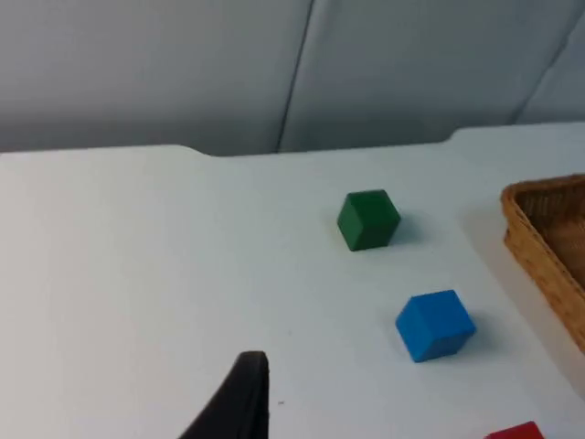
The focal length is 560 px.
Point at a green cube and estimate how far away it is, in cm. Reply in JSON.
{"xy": [368, 219], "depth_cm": 62.3}
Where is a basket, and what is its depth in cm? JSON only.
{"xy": [543, 209], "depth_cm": 72.7}
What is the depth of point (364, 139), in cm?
87.3
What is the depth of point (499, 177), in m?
0.800
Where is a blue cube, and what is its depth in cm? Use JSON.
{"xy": [435, 325], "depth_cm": 53.7}
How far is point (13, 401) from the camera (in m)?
0.465
